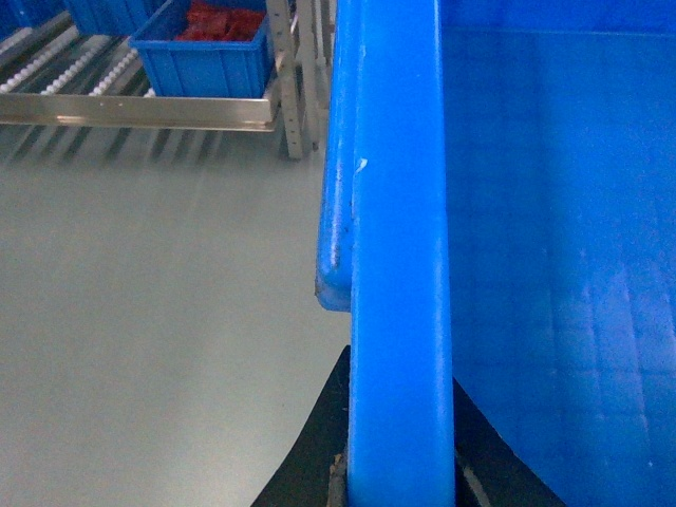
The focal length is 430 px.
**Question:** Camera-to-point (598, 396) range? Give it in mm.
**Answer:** Estimated at 216 millimeters.

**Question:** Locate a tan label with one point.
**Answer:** I can't answer that: there isn't a tan label in the photo.

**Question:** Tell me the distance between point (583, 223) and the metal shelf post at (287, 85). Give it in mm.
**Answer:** The distance is about 1237 millimeters.

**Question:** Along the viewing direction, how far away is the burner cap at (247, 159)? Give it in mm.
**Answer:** This photo doesn't show any burner cap.

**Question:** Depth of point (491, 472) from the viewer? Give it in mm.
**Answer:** The depth is 63 millimeters.

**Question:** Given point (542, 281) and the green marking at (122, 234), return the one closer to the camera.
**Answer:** I can't see the green marking here.

